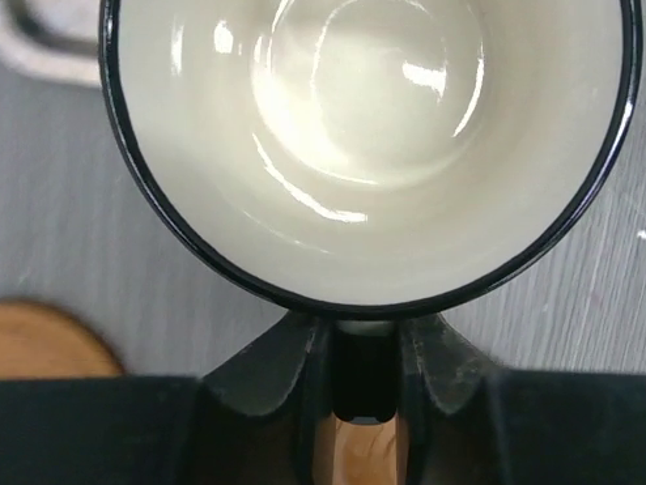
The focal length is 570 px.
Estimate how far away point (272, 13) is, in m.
0.10
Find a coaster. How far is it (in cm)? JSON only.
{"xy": [8, 339], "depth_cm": 25.2}
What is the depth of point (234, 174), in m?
0.10
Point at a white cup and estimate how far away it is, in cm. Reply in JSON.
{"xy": [370, 54], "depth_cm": 10.6}
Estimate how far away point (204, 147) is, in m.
0.10
